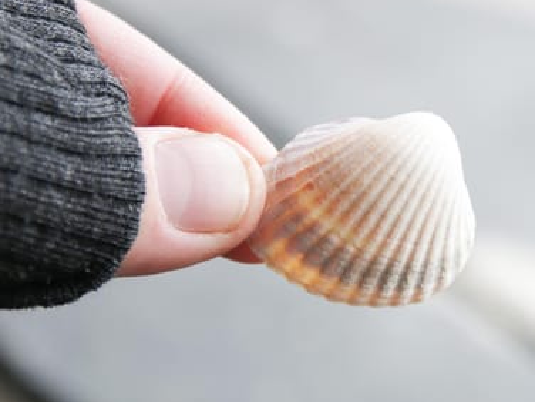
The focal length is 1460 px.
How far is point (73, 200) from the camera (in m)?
0.18
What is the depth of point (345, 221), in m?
0.20
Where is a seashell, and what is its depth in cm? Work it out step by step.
Pixel: (367, 210)
Opposite edges: (253, 233), (467, 193)
Span in pixels = √((467 - 253)² + (233 - 193)²) = 218 px
Physical span ≈ 3.0 cm
Depth = focal length · physical span / span in pixels = 1460 · 3.0 / 218 = 20.1 cm
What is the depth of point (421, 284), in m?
0.21
